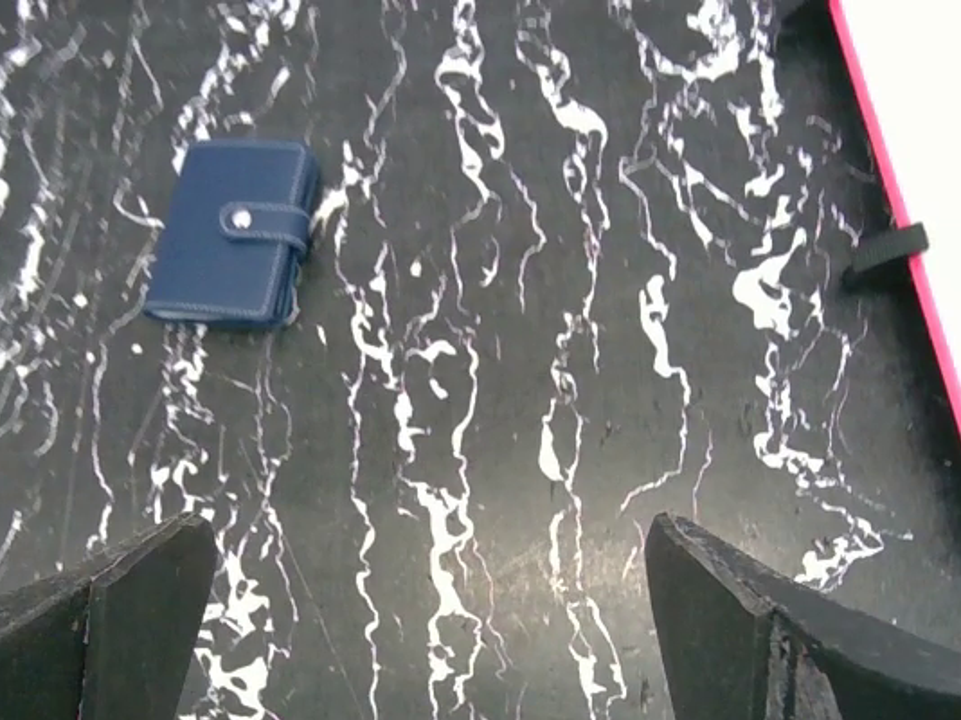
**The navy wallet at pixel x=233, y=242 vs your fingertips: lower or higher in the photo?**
higher

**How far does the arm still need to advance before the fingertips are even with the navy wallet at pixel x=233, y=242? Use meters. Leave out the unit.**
0.255

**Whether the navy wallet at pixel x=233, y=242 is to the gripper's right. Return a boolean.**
false

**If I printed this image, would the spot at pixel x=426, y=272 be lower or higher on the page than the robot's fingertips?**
higher

